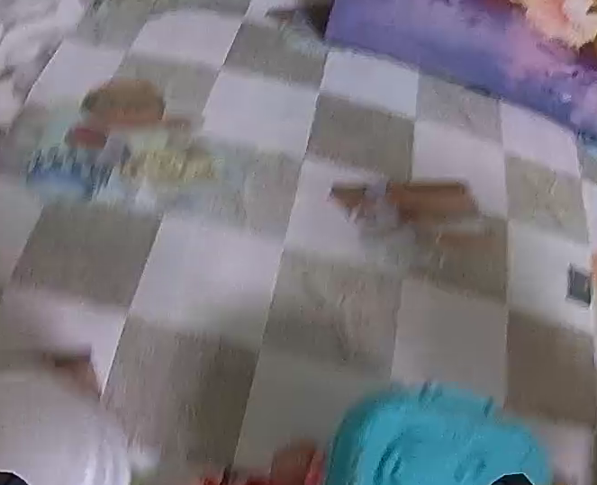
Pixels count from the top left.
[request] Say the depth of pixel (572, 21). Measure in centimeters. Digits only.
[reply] 34.3
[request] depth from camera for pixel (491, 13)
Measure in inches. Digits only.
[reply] 13.9
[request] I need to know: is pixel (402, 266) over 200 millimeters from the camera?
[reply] yes
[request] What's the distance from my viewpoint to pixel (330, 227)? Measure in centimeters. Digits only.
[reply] 30.6
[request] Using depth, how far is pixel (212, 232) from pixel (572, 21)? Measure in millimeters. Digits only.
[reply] 296
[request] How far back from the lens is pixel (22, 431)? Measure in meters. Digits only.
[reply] 0.130
